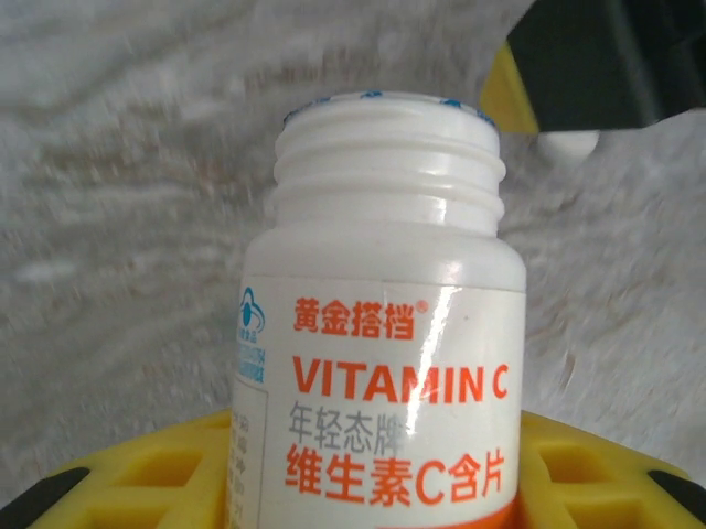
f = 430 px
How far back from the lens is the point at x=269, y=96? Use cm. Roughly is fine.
34

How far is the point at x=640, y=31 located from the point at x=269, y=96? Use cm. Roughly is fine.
27

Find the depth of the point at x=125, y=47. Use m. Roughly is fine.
0.35

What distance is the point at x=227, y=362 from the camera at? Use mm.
247

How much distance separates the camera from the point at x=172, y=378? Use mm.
241

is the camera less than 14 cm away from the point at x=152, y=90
Nope

